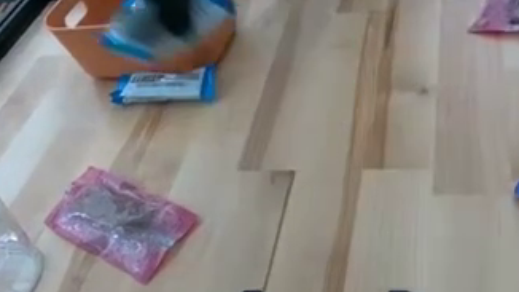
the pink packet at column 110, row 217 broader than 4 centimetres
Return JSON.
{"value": true}
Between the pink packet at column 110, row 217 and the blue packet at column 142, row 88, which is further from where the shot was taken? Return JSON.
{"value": "blue packet"}
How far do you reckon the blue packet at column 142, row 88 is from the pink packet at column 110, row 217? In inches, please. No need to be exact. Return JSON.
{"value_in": 5}
